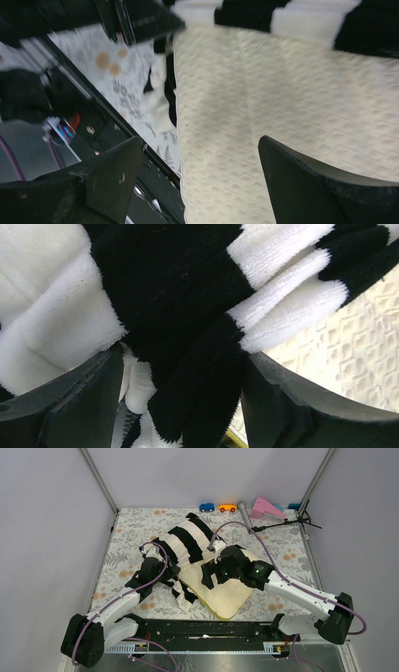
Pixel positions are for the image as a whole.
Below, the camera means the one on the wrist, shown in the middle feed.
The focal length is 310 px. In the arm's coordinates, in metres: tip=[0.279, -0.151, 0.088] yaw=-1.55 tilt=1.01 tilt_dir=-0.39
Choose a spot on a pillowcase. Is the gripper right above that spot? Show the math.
Pillowcase: pixel (167, 266)
Spot straight below the gripper: (180, 350)
Error right in the picture ≈ -0.023 m
Error up in the picture ≈ 0.035 m
Picture right, in the arm's axes = (cos(yaw), sin(yaw)) = (cos(-1.55), sin(-1.55)) = (0.021, -1.000)
Picture up, in the arm's axes = (-sin(yaw), cos(yaw)) = (1.000, 0.021)
Move = error right * picture right + error up * picture up = -0.023 * (0.021, -1.000) + 0.035 * (1.000, 0.021) = (0.035, 0.024) m
New position = tip + move = (0.279, -0.151) + (0.035, 0.024) = (0.314, -0.127) m
Length of the move = sqrt(0.035^2 + 0.024^2) = 0.042 m
Lined up (within 0.02 m)? 0.042 >= 0.02, so no
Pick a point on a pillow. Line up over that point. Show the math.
Pillow: pixel (395, 337)
Spot straight below the gripper: (180, 350)
Error right in the picture ≈ 0.178 m
Error up in the picture ≈ 0.001 m
Picture right, in the arm's axes = (cos(yaw), sin(yaw)) = (cos(-1.55), sin(-1.55)) = (0.021, -1.000)
Picture up, in the arm's axes = (-sin(yaw), cos(yaw)) = (1.000, 0.021)
Move = error right * picture right + error up * picture up = 0.178 * (0.021, -1.000) + 0.001 * (1.000, 0.021) = (0.005, -0.178) m
New position = tip + move = (0.279, -0.151) + (0.005, -0.178) = (0.284, -0.329) m
Length of the move = sqrt(0.005^2 + (-0.178)^2) = 0.178 m
Already lined up (within 0.02 m)? 0.178 >= 0.02, so no
